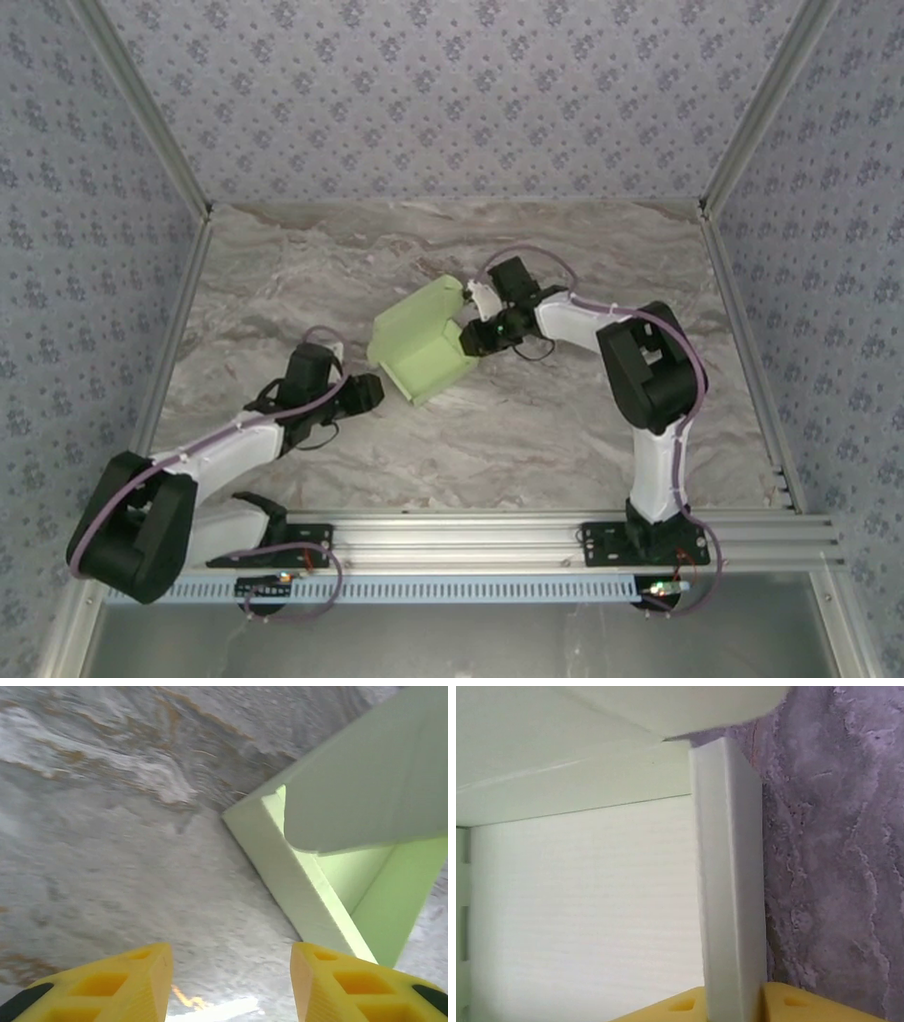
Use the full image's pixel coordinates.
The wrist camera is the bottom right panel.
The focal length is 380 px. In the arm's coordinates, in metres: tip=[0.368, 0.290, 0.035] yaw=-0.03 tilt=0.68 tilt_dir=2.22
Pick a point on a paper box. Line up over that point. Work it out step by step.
Paper box: at (581, 918)
Where the gripper would land: (769, 984)
Offset right in the picture ≈ -0.070 m
Offset up in the picture ≈ 0.019 m
Picture right, in the arm's axes = (cos(yaw), sin(yaw)) = (cos(-0.03), sin(-0.03)) = (1.000, -0.030)
Picture up, in the arm's axes = (-sin(yaw), cos(yaw)) = (0.030, 1.000)
Move = offset right × picture right + offset up × picture up = -0.070 × (1.000, -0.030) + 0.019 × (0.030, 1.000) = (-0.069, 0.021) m
Goal = tip + move = (0.368, 0.290) + (-0.069, 0.021) = (0.299, 0.311) m
Length of the move = √((-0.069)² + 0.021²) = 0.072 m
Already lined up (within 0.02 m)? 0.072 ≥ 0.02, so no
